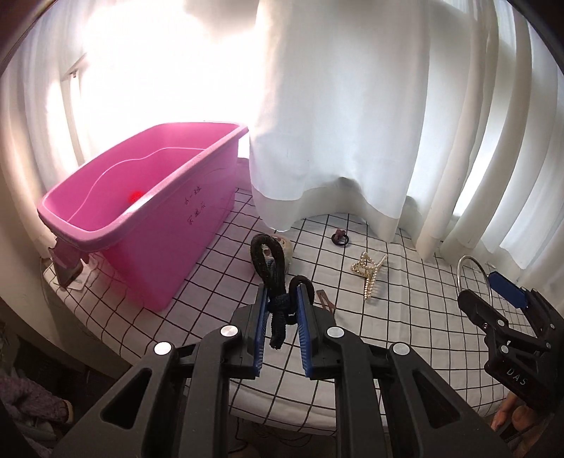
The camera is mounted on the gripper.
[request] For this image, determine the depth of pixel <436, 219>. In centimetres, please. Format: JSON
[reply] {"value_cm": 34.6}
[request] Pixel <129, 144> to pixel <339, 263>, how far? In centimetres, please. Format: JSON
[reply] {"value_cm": 49.0}
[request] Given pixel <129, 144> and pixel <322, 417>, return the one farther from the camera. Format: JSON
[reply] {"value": "pixel <129, 144>"}
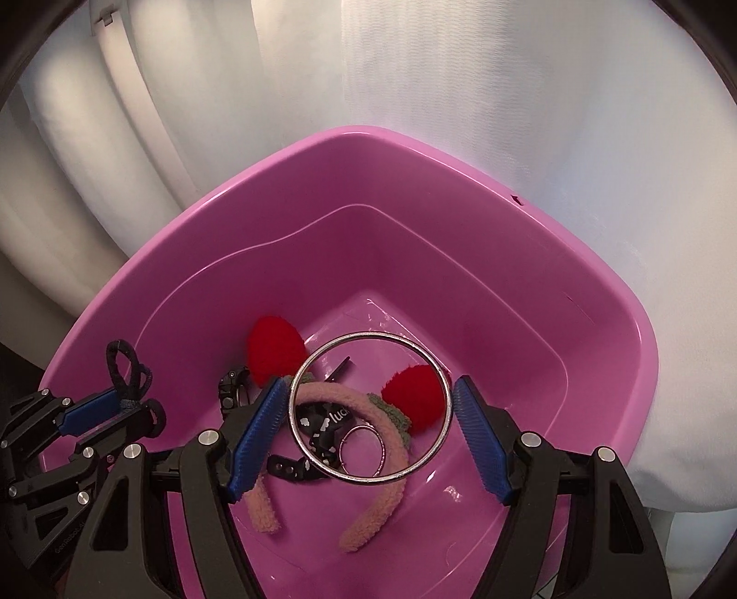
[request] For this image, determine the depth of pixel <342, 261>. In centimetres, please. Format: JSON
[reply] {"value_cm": 26.5}
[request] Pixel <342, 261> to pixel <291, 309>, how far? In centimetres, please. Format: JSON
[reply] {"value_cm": 6.7}
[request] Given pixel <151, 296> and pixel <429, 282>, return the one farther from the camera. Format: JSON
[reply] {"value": "pixel <429, 282>"}
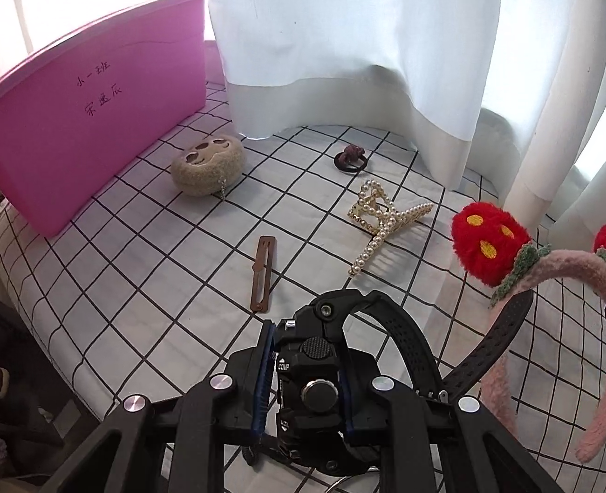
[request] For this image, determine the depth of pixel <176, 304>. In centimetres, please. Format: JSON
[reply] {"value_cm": 20.6}
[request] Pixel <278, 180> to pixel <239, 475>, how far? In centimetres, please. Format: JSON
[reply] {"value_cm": 26.2}
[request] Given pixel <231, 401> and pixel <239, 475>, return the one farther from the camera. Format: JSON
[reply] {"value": "pixel <239, 475>"}
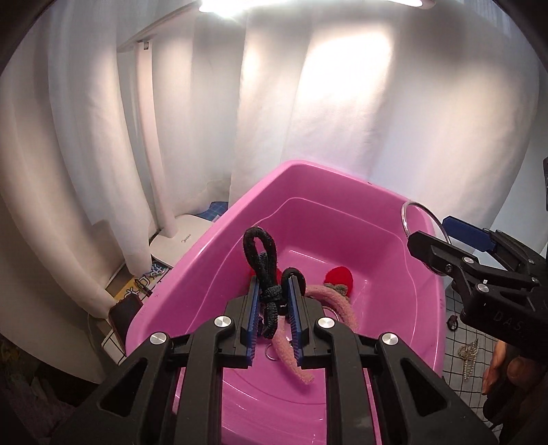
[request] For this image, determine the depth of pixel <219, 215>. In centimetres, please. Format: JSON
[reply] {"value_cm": 49.5}
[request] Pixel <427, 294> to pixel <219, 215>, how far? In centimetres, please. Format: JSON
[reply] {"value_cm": 44.9}
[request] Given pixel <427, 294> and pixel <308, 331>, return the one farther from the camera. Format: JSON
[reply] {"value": "pixel <427, 294>"}
